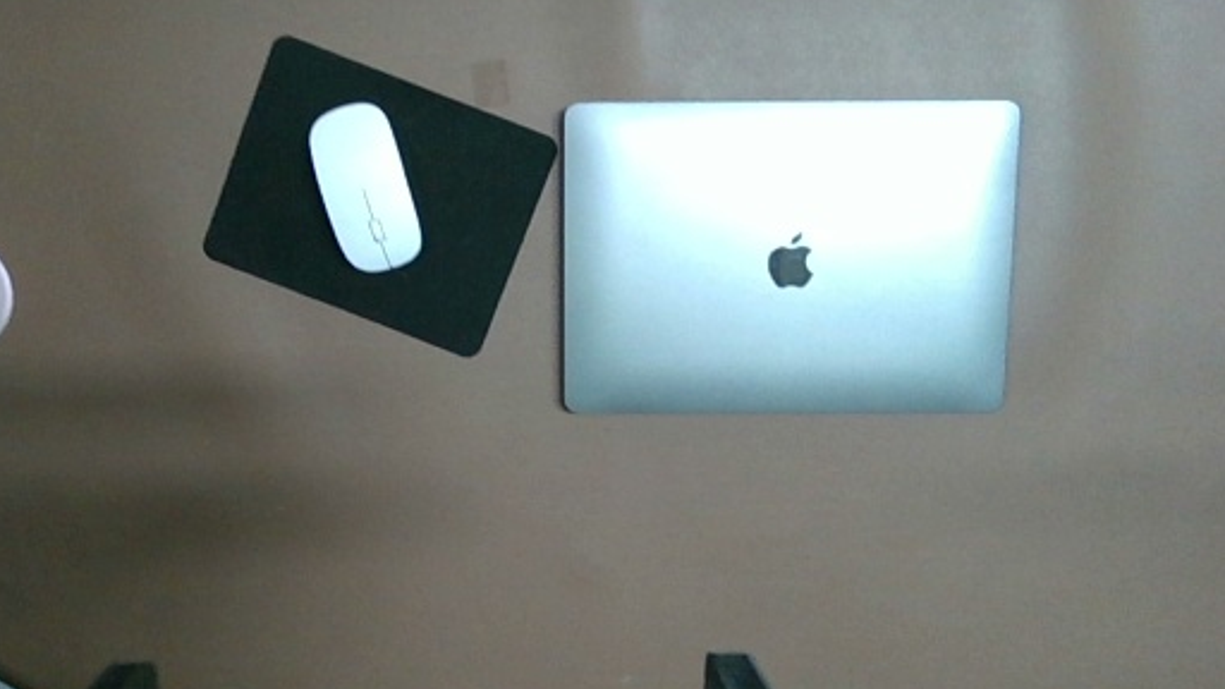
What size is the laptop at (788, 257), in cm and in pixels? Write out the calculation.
True size ≈ 30.0 cm
Edge pixels: (565, 257), (1010, 257)
Apparent size = 1010 - 565 = 445 px
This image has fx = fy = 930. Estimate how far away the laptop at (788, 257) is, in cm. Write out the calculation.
Depth = focal length × true size / apparent size = 930 × 30.0 / 445 = 62.7 cm
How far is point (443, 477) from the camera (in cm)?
66.1
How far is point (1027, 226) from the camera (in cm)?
62.4
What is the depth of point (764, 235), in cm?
62.5
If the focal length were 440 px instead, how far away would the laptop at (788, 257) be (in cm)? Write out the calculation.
Depth = focal length × true size / apparent size = 440 × 30.0 / 445 = 29.7 cm
